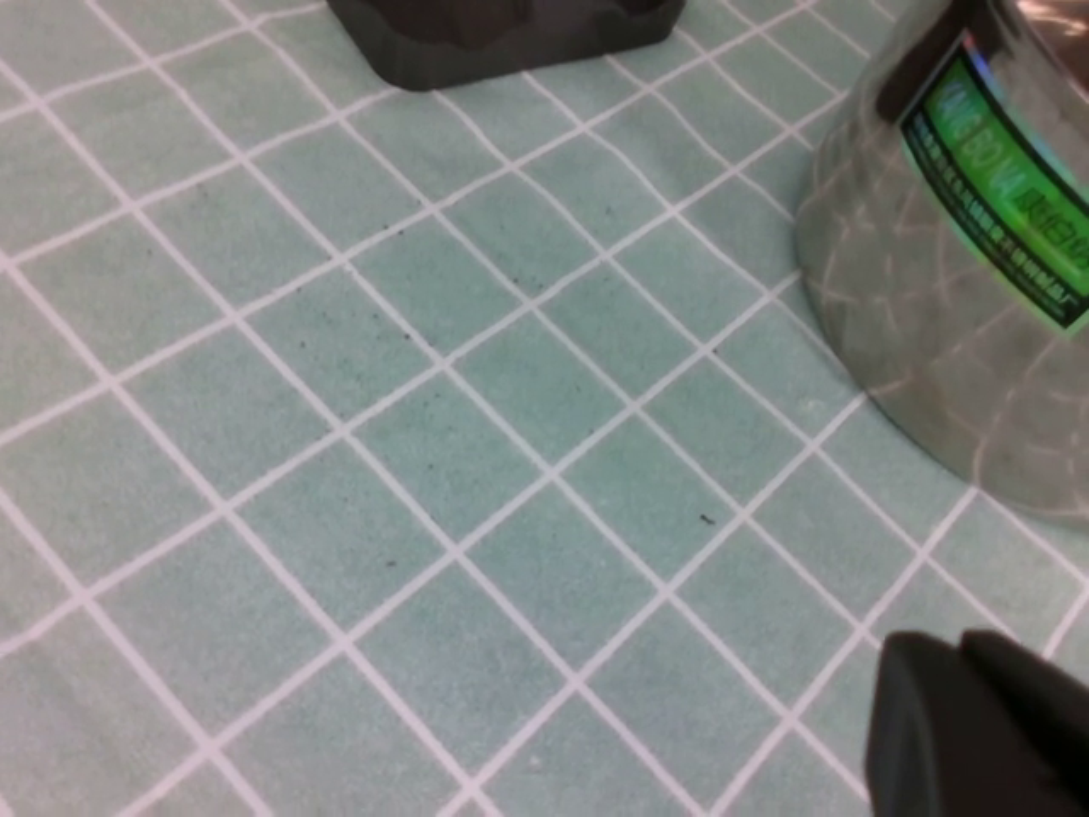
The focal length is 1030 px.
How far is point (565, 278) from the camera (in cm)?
34.0
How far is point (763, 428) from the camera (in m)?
0.33
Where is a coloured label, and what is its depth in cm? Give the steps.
Position in the image: (1003, 188)
Opposite edges: (959, 225), (1046, 163)
Size in pixels = √((1046 - 959)² + (225 - 163)²) = 107 px
Real size ≈ 3.0 cm
Distance from the camera = focal length · real size / size in pixels = 1030 · 3.0 / 107 = 28.9 cm
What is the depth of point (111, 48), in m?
0.33
